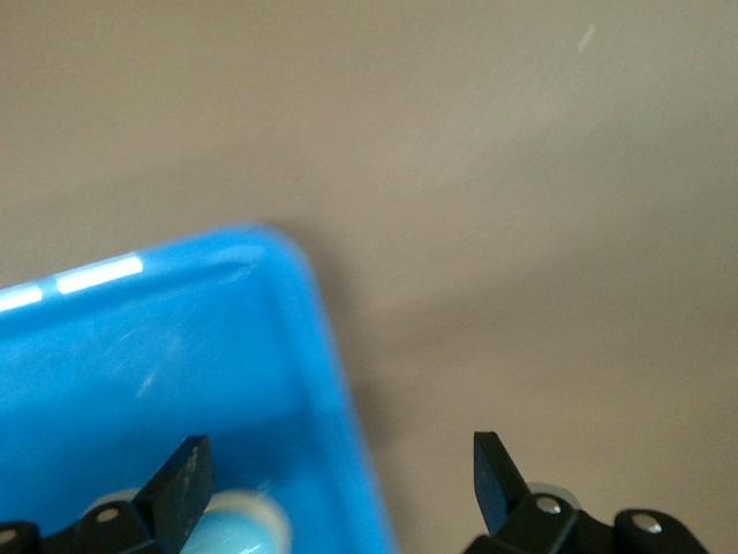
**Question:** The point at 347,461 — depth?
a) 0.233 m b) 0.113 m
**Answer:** a)

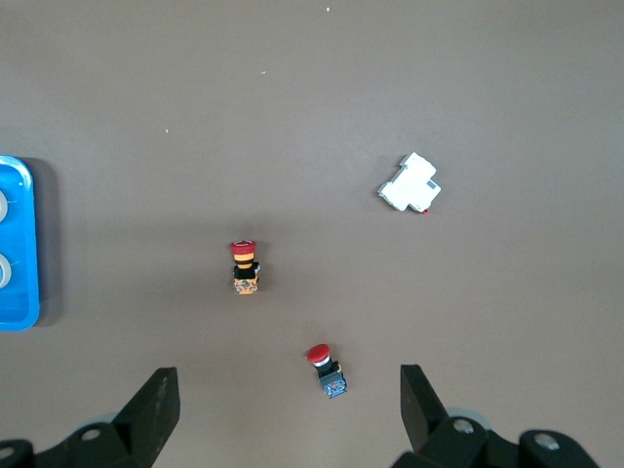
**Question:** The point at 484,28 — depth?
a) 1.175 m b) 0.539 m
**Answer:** b)

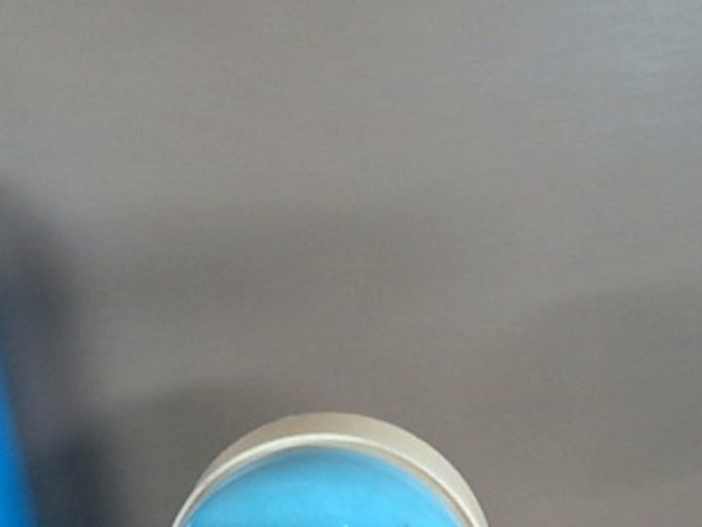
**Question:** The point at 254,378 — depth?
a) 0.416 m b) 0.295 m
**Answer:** b)

